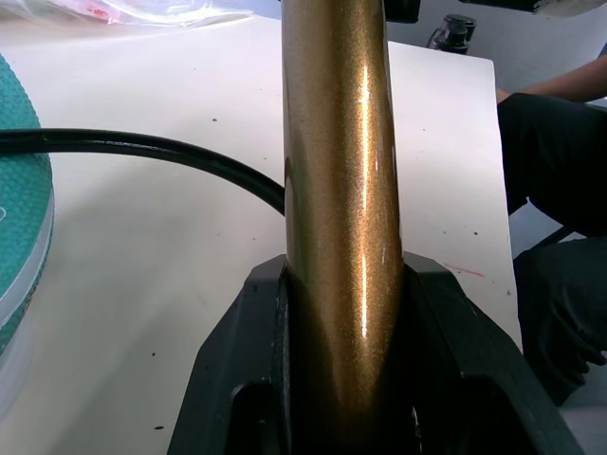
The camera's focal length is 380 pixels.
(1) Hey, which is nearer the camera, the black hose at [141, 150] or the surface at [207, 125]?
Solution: black hose at [141, 150]
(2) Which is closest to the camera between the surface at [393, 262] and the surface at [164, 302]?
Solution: surface at [393, 262]
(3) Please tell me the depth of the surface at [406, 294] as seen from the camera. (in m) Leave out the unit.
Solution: 0.075
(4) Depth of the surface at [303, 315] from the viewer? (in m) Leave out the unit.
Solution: 0.072
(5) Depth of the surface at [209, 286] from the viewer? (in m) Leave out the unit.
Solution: 0.177
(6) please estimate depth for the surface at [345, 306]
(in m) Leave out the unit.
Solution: 0.069
